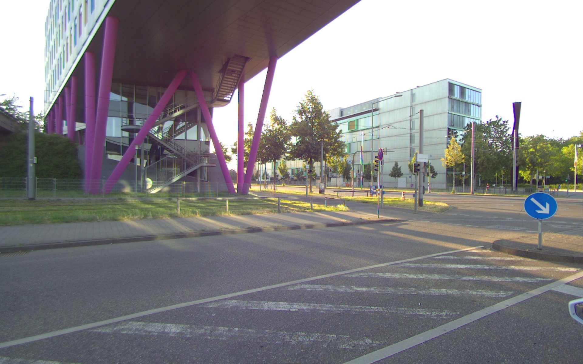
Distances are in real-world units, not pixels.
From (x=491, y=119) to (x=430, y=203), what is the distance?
58943mm

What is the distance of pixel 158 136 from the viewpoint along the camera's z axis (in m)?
34.2

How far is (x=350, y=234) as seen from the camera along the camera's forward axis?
29.7 ft

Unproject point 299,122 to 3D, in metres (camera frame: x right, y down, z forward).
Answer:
(0.81, -8.00, 40.08)

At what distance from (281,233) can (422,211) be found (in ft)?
37.7

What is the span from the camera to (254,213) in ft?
44.0

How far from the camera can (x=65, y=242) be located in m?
7.35

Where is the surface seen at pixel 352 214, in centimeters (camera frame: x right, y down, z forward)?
(279, 138, 1418)

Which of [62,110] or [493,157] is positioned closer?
[62,110]

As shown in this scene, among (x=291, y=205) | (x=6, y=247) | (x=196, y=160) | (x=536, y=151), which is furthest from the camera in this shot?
(x=536, y=151)

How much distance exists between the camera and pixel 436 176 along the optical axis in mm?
75655

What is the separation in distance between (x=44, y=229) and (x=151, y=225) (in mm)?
2732

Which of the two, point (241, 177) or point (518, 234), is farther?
point (241, 177)

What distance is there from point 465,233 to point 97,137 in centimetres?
2510

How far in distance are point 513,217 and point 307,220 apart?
10476 mm

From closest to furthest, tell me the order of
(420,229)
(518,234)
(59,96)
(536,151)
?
(518,234) < (420,229) < (59,96) < (536,151)

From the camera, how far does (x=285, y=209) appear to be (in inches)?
600

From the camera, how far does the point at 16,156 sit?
91.0 feet

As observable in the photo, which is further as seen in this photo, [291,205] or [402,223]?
[291,205]

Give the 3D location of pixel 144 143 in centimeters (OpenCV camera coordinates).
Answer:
(-1685, -449, 3384)

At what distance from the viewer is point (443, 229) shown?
1046 cm

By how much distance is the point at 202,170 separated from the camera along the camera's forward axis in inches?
1419

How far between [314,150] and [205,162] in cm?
1377
